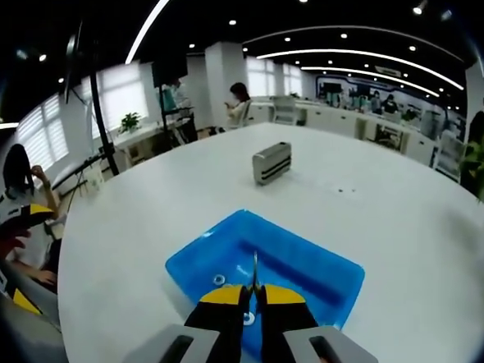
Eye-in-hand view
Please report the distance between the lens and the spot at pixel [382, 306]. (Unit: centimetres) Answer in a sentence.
The spot at pixel [382, 306] is at a depth of 11.2 centimetres.

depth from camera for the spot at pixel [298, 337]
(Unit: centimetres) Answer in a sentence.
The spot at pixel [298, 337] has a depth from the camera of 4.1 centimetres.

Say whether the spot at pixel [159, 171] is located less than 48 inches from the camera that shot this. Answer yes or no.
Yes.

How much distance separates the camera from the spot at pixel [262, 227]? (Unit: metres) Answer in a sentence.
The distance from the camera to the spot at pixel [262, 227] is 0.200 metres.

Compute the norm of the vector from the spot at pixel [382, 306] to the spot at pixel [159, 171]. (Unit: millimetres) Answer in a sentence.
The real-world distance between the spot at pixel [382, 306] and the spot at pixel [159, 171] is approximately 618 millimetres.

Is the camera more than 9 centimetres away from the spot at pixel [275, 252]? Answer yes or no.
Yes.

